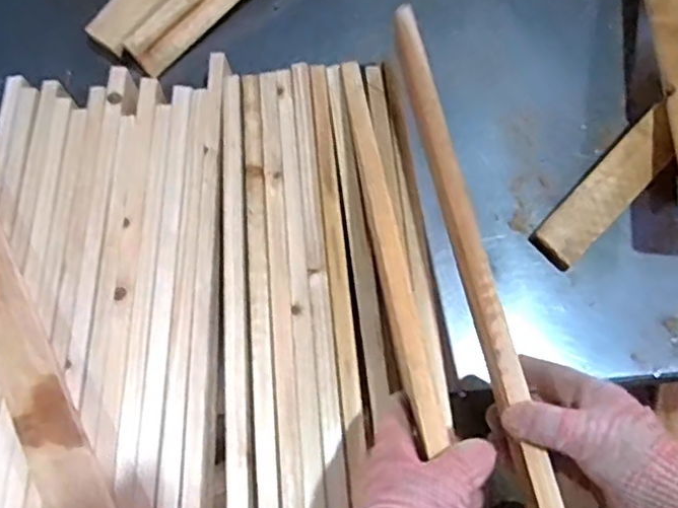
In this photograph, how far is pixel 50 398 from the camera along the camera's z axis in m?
0.551

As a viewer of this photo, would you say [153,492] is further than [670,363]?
No

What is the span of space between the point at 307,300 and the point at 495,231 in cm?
22.0

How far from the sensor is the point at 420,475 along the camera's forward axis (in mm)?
399

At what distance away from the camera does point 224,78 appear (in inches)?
27.27

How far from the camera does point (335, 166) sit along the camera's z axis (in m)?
0.651

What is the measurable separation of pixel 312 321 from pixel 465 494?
0.239 meters

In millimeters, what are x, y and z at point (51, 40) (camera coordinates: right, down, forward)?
(-354, -263, 791)

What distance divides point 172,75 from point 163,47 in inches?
1.25

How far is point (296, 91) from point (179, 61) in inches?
6.64

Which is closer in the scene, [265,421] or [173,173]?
[265,421]

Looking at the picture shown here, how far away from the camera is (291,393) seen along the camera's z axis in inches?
22.13

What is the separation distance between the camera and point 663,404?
1117 millimetres

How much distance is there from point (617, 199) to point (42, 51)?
688mm

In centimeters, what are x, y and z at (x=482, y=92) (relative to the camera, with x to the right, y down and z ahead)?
(16.5, -18.4, 73.5)

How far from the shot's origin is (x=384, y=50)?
731 millimetres

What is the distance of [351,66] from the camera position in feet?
2.255

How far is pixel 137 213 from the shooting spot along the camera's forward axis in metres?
0.636

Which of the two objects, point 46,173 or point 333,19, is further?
point 333,19

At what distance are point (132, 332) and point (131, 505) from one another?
0.504 feet

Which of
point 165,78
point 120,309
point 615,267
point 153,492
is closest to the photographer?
point 153,492

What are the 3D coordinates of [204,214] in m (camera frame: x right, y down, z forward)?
(-0.134, -0.039, 0.632)

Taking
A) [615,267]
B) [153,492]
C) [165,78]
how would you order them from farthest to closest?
[165,78], [615,267], [153,492]
